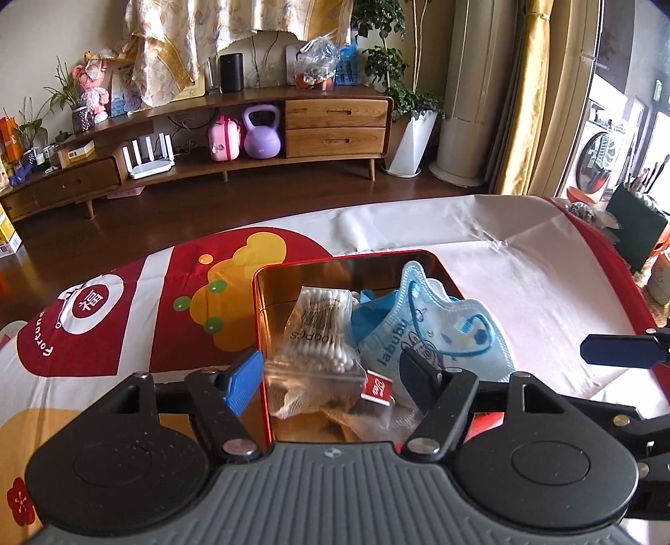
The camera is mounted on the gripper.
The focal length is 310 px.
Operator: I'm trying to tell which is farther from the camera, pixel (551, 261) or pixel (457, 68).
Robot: pixel (457, 68)
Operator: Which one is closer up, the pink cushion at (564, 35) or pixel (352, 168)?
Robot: not in frame
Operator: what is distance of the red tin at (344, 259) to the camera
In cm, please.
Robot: 29.7
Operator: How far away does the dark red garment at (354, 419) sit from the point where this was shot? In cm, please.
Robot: can't see any dark red garment
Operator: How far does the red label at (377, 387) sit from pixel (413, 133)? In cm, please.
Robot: 154.8
